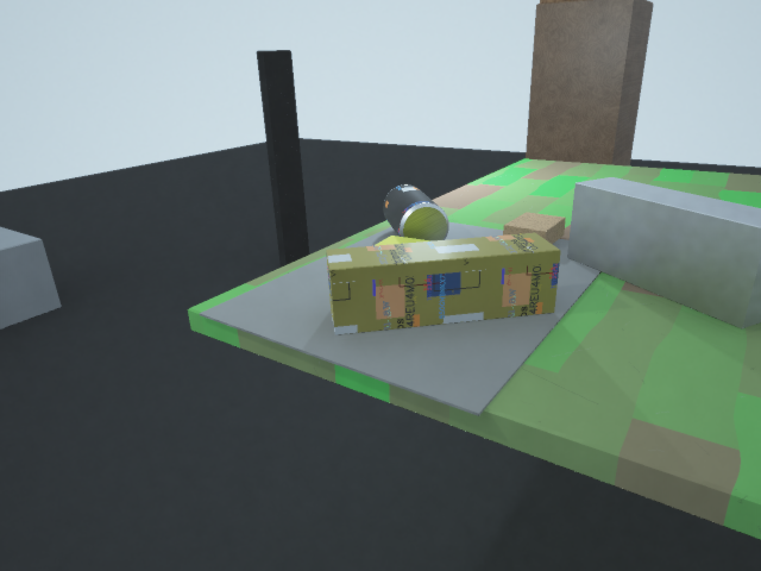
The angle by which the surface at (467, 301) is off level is 90°.
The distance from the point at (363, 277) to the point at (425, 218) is 0.227 m.
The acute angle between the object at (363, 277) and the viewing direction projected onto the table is 82°.
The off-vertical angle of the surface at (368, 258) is 90°.
